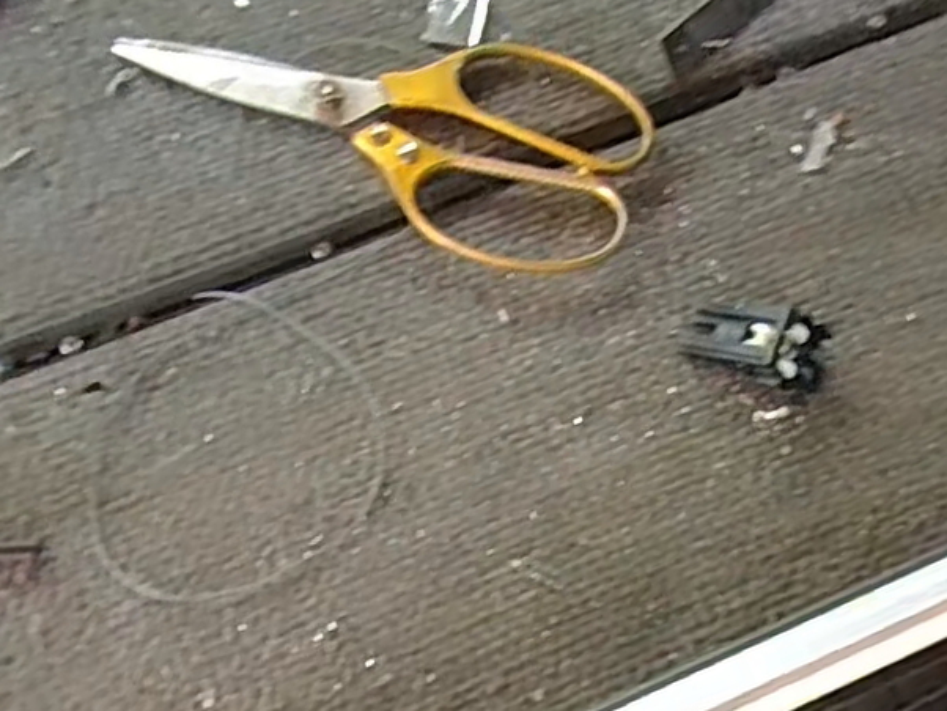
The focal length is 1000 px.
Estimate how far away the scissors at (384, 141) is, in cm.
36.2
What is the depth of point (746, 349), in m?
0.32
